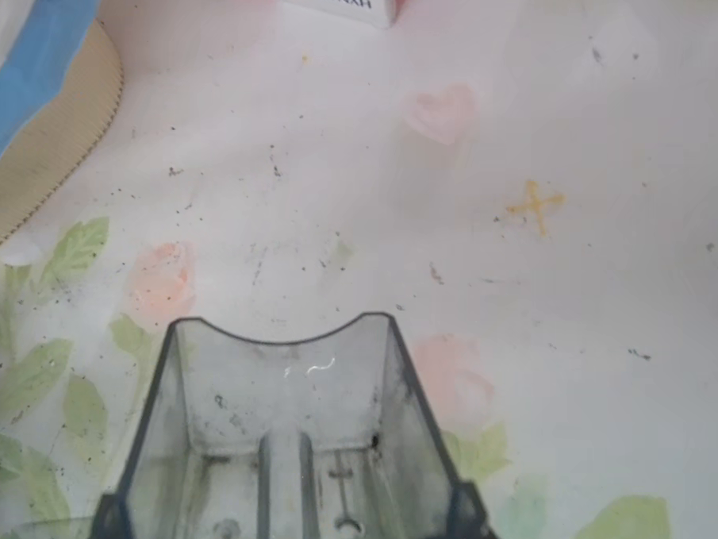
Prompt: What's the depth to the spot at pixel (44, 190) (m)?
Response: 0.303 m.

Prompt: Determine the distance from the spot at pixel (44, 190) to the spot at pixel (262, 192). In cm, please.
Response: 13.9 cm.

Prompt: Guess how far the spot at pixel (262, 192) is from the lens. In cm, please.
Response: 29.2 cm.

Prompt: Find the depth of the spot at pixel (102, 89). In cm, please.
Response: 29.9 cm.

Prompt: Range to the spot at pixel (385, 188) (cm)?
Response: 28.4 cm.

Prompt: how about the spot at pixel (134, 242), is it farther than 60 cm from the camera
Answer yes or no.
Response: No.

